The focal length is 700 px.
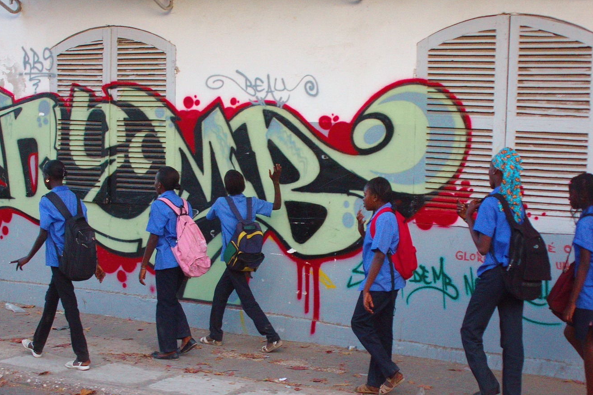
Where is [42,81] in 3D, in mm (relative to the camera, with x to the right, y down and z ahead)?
(-3260, -1493, 9081)

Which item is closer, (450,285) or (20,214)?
(450,285)

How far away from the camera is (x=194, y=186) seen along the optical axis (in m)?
8.08

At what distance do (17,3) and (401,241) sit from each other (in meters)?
6.46

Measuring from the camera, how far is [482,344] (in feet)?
16.9

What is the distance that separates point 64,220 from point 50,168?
0.48 m

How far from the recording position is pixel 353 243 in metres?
7.19

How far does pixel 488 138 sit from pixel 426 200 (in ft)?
2.74

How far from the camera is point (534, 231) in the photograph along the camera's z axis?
501 centimetres

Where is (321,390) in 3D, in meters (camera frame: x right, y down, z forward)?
(0.21, 1.63, 5.87)

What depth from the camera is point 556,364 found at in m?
6.19

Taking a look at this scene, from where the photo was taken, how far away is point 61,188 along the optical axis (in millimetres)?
6254

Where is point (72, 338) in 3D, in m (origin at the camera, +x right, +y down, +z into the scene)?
(-2.02, 1.27, 6.29)

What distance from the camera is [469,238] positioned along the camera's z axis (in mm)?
6636

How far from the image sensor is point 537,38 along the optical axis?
639 cm

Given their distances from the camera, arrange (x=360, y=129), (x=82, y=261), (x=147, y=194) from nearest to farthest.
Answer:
(x=82, y=261), (x=360, y=129), (x=147, y=194)

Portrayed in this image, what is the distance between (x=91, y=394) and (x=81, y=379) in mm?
299

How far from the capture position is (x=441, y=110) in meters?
6.82

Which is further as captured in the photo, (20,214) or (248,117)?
(20,214)

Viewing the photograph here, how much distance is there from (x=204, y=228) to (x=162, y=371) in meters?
2.09

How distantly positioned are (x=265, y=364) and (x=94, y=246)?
77.1 inches

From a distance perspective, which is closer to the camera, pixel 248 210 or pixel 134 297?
pixel 248 210

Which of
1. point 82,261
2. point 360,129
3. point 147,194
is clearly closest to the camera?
point 82,261
